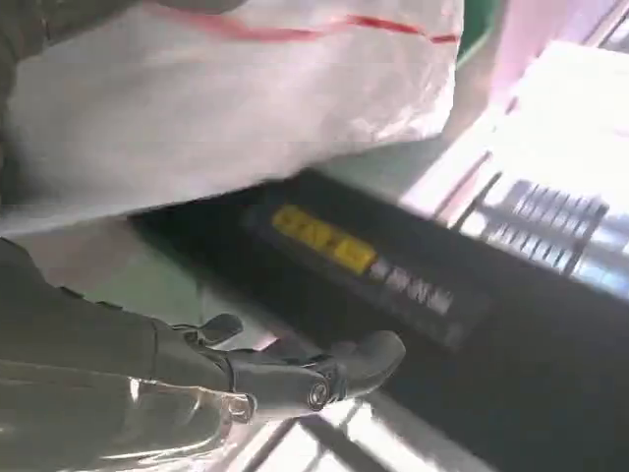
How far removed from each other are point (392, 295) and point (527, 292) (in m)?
0.09

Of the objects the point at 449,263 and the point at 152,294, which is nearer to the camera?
the point at 449,263

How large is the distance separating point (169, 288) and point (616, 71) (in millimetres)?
3819

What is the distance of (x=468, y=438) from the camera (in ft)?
0.76

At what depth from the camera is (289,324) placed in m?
0.29

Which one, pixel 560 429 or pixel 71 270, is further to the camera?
pixel 71 270

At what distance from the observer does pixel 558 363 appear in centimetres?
25.2

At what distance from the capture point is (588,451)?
220 millimetres

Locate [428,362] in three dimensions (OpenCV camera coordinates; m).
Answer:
(0.068, 0.077, 0.260)

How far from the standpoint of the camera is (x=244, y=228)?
0.36m

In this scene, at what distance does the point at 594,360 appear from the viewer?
0.824 ft

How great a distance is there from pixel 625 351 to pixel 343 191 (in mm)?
225

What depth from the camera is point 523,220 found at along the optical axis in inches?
147.20

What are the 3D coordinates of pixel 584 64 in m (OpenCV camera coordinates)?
(2.037, -1.300, 3.308)

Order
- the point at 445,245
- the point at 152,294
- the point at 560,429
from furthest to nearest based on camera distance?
the point at 152,294, the point at 445,245, the point at 560,429

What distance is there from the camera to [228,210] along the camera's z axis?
1.224 feet

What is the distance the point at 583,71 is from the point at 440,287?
3.82 meters

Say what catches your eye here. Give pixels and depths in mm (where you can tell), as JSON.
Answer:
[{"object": "parcel", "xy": [240, 98]}, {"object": "black post", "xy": [465, 335], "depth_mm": 270}]
